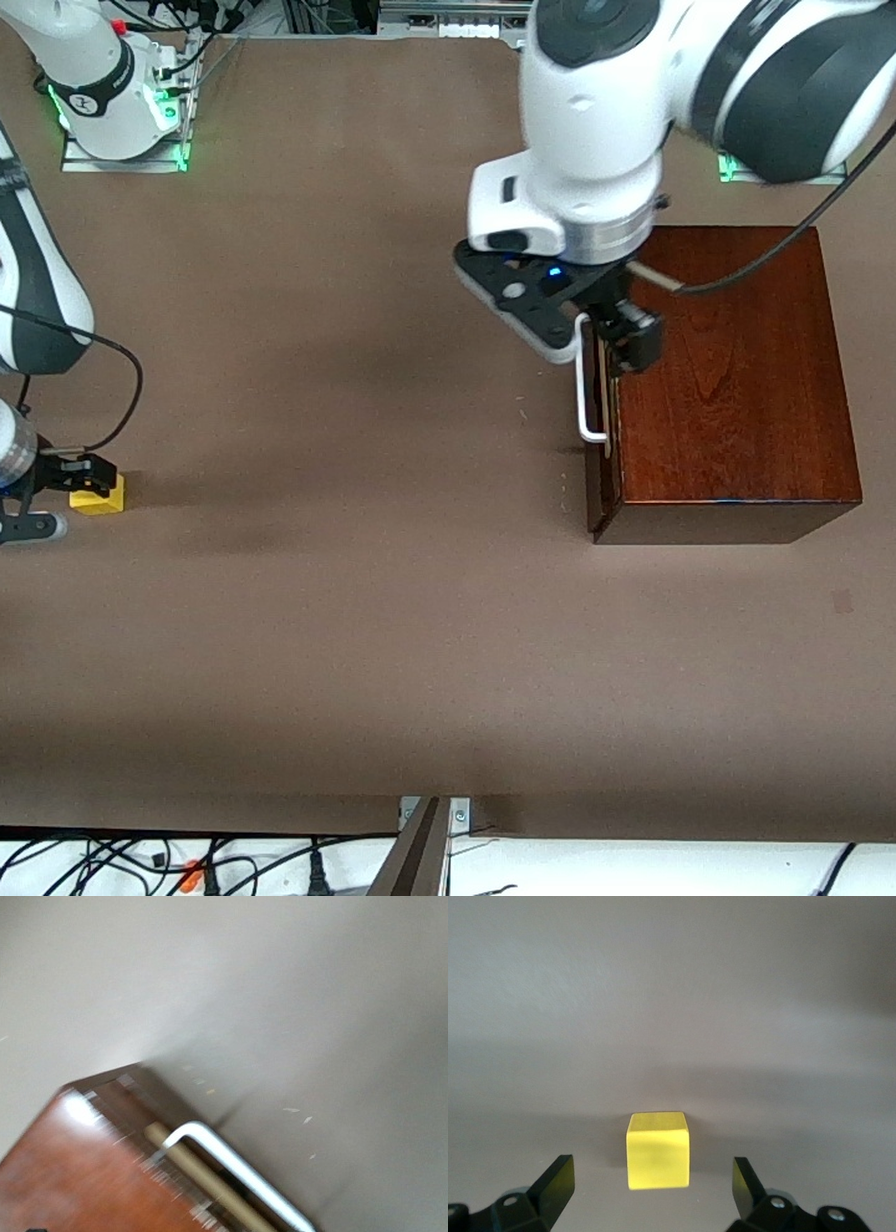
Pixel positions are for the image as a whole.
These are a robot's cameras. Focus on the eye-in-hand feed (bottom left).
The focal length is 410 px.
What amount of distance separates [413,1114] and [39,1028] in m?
0.481

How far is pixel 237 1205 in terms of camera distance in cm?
36.1

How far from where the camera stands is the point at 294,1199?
0.515 meters

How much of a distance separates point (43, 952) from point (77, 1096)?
28.8 centimetres

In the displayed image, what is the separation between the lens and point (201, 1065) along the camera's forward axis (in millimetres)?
509

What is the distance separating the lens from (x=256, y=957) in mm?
495

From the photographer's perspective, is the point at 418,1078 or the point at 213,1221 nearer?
the point at 213,1221

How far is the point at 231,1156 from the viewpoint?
1.162 ft

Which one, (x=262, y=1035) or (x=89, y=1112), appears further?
(x=262, y=1035)

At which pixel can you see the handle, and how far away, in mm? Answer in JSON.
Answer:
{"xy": [243, 1168], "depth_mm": 354}

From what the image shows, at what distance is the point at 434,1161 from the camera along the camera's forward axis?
1.642 ft

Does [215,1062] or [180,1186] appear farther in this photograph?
[215,1062]

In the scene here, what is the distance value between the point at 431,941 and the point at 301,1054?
19.0 centimetres

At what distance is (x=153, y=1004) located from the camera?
19.94 inches

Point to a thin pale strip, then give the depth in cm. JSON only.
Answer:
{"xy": [212, 1183], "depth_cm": 35.7}

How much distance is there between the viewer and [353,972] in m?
0.489

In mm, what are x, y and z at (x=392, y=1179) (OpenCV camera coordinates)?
(207, 143, 506)

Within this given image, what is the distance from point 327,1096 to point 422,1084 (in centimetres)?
11.0

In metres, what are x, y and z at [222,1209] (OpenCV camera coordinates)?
(-0.002, 0.121, 0.330)
